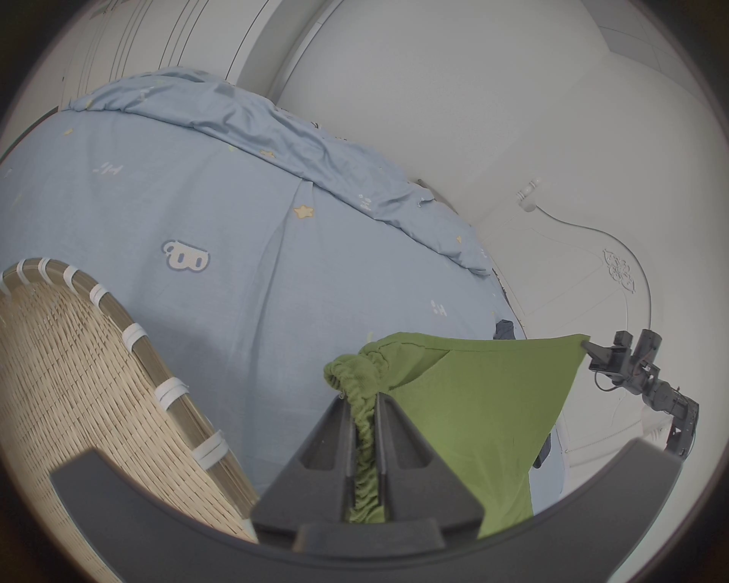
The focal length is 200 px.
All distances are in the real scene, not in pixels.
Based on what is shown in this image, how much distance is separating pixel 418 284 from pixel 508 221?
41.86 inches

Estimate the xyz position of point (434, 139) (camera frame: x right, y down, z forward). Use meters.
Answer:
(0.487, -1.066, 1.123)

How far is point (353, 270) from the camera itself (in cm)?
28.7

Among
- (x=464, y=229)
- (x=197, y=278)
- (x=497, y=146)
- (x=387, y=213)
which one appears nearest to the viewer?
(x=197, y=278)

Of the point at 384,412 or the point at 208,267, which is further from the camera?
the point at 208,267

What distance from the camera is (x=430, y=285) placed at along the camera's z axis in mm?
410

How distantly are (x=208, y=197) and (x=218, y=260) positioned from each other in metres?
0.109

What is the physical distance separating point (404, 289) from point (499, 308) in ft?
1.898

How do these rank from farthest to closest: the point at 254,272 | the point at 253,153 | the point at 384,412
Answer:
1. the point at 253,153
2. the point at 254,272
3. the point at 384,412

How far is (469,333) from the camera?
15.97 inches

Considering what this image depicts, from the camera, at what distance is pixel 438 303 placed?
388 millimetres

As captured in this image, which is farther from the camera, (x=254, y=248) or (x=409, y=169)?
(x=409, y=169)

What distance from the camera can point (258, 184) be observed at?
0.877 ft

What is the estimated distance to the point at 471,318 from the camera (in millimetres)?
453

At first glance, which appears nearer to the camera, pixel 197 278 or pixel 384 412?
pixel 384 412

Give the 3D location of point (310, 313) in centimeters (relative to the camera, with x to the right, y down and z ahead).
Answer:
(-5.7, 2.3, 20.4)

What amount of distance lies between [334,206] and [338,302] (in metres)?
0.221

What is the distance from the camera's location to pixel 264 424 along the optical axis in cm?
12.2

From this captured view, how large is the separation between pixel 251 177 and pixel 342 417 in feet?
1.170

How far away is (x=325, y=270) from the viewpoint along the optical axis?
0.829ft

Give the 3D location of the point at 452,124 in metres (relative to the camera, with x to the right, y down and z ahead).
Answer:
(0.605, -1.156, 1.037)

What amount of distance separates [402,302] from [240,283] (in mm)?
232

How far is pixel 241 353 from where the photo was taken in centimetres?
14.2
